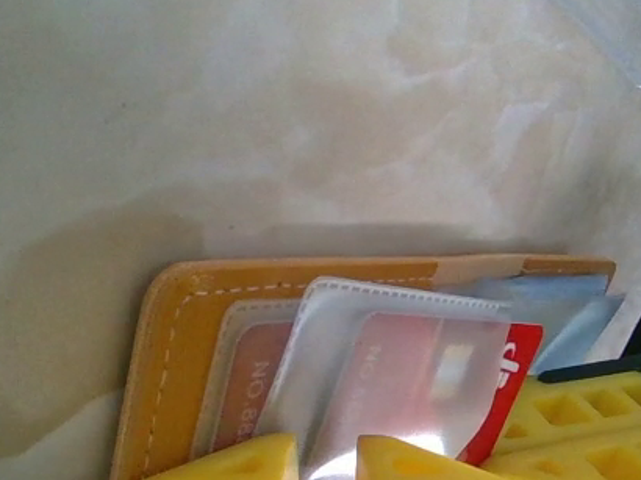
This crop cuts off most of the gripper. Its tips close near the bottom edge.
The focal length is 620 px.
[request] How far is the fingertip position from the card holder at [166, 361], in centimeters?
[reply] From the fingertips, the distance to the card holder at [166, 361] comes to 3.4 centimeters.
